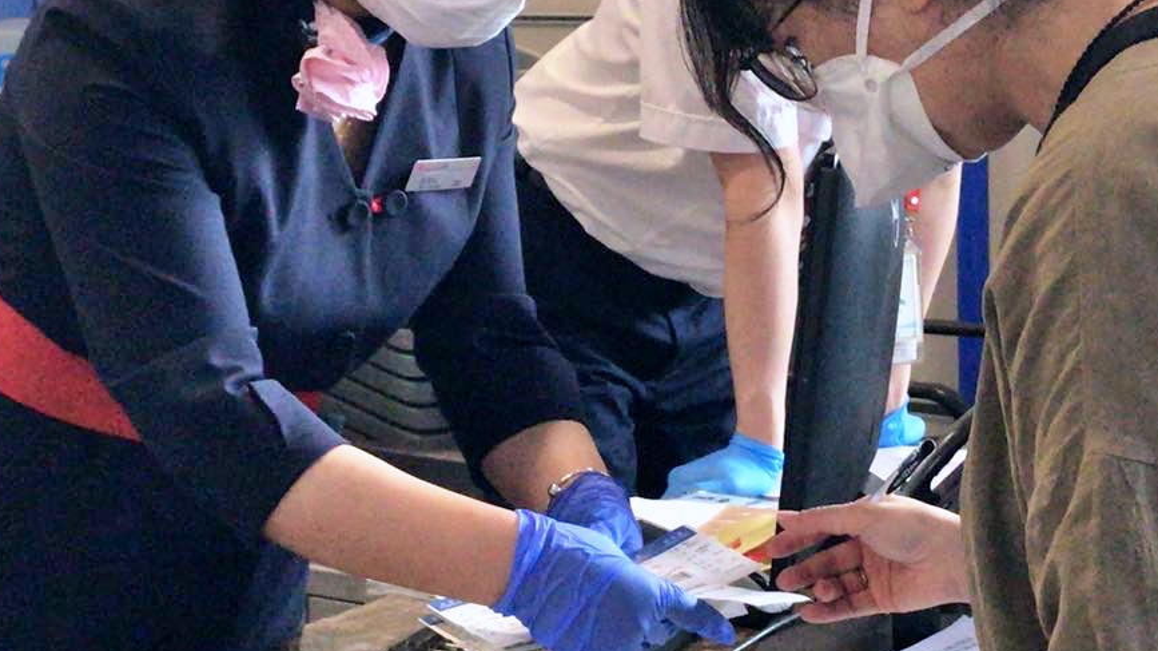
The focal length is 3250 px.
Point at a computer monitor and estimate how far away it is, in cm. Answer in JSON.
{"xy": [840, 338], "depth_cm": 186.4}
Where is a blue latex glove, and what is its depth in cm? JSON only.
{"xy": [595, 599], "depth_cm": 169.2}
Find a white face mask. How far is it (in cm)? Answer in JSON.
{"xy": [890, 87], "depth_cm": 152.2}
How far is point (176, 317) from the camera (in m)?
1.716
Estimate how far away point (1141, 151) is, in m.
1.315
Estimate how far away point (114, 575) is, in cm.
183.5
